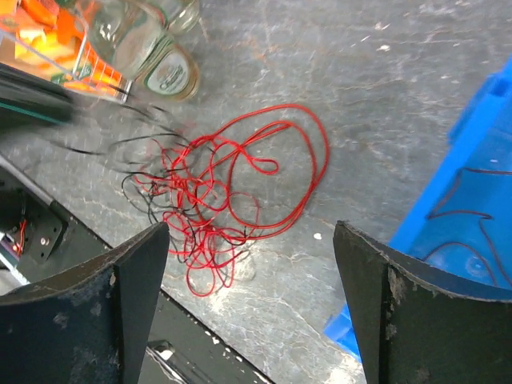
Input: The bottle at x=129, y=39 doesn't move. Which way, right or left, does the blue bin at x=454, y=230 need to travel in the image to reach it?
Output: Left
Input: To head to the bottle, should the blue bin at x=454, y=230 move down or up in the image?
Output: Up
